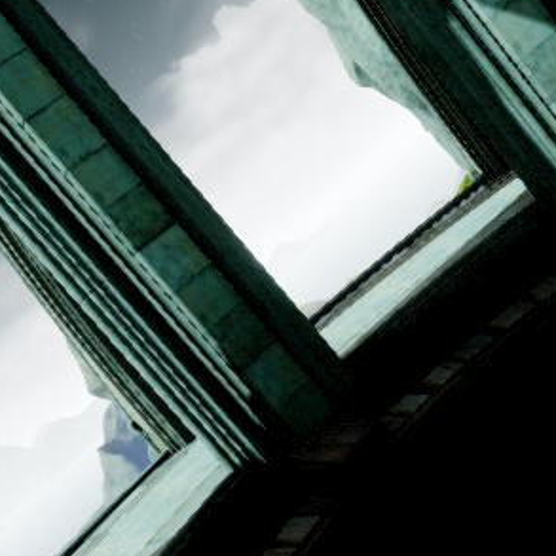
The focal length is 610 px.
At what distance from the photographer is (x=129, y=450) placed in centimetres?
6437

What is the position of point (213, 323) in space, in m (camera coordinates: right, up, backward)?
(-0.50, -0.38, -4.60)

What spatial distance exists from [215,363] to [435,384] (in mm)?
1921

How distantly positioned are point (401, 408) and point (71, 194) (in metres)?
3.24

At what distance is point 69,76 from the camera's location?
4874 millimetres

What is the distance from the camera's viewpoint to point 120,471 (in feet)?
206

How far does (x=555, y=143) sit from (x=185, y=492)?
14.5 ft

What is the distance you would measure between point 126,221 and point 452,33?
9.80 ft

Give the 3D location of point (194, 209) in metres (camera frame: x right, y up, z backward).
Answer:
(-0.70, 0.52, -5.04)

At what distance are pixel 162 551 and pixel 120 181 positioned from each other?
2.80 meters

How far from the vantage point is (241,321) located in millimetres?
4693

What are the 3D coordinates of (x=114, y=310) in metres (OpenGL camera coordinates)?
(-1.31, -0.29, -4.76)

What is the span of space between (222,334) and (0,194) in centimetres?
206

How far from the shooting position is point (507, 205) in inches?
259

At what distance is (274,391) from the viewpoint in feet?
15.2

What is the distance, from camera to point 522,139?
17.3 ft

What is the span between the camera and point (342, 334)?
6.88 meters

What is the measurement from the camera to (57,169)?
4555 millimetres
